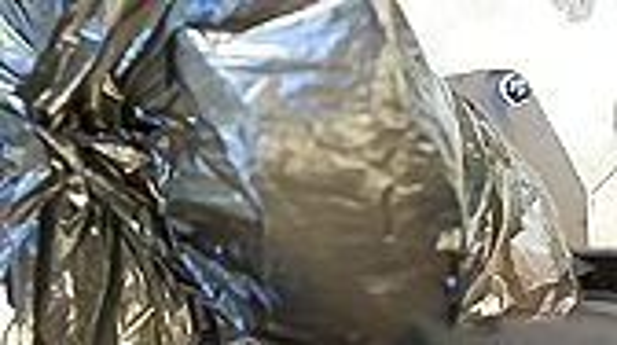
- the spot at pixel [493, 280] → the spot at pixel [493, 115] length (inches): 18.8
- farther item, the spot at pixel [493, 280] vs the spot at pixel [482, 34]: spot at pixel [482, 34]
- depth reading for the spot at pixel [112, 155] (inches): 5.4
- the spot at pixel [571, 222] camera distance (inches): 21.6
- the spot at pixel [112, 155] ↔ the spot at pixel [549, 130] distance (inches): 26.3
